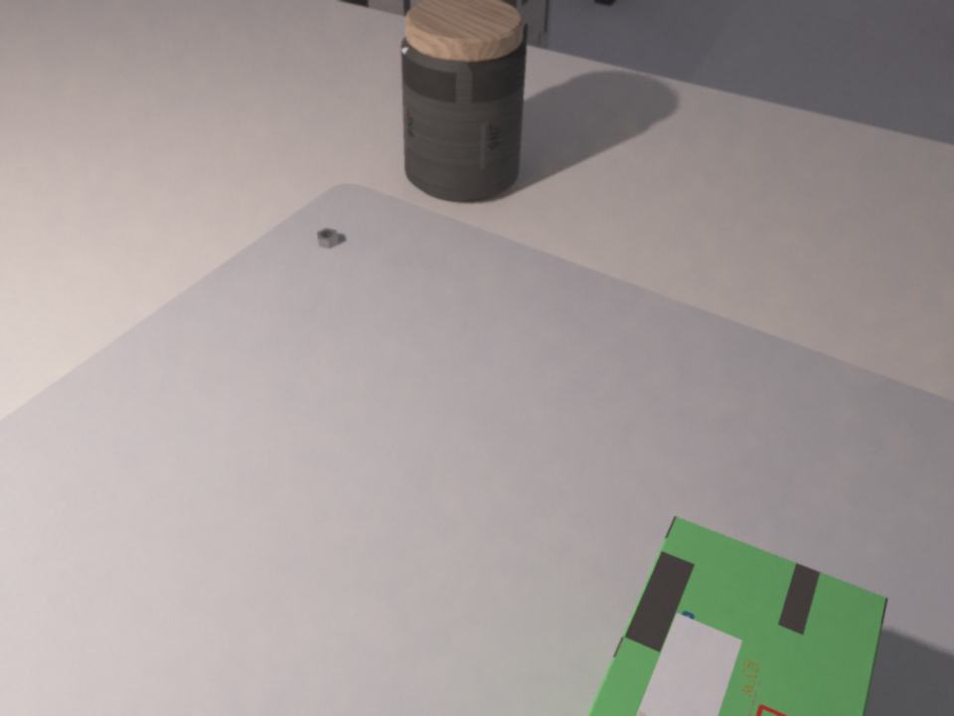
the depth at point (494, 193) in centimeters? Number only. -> 65.1
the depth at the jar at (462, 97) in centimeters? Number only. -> 59.6
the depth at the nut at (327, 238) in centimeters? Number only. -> 60.5
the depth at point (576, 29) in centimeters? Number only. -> 282.8
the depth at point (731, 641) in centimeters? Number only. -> 29.8
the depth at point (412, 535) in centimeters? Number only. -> 43.7
